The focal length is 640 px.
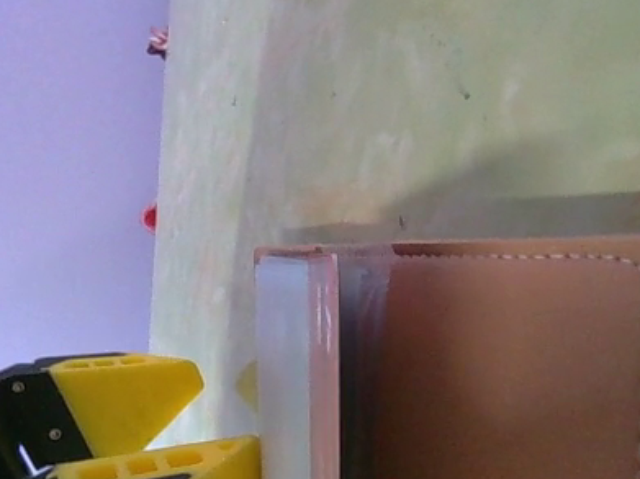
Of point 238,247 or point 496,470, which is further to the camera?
point 238,247

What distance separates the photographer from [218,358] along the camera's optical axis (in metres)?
0.30

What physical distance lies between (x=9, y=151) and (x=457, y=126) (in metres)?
0.60

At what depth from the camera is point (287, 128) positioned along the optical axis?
0.22 meters

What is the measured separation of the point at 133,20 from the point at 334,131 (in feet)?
1.79

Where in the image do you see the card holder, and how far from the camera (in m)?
(518, 430), 0.084 m

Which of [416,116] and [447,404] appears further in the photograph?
[416,116]

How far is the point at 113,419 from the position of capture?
0.827 ft

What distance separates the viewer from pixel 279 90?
0.23 m

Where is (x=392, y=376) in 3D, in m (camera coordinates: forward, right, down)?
(0.116, 0.013, 0.026)

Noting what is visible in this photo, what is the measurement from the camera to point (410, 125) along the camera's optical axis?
0.14 meters

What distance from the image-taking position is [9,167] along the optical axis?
0.62 m

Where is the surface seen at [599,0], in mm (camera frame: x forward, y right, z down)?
(87, 37, -32)

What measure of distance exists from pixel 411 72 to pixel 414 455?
7.8cm

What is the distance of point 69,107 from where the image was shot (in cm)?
63.6

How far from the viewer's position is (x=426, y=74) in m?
0.13

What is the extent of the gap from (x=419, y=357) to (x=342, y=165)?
0.241 ft

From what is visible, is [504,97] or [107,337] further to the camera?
[107,337]
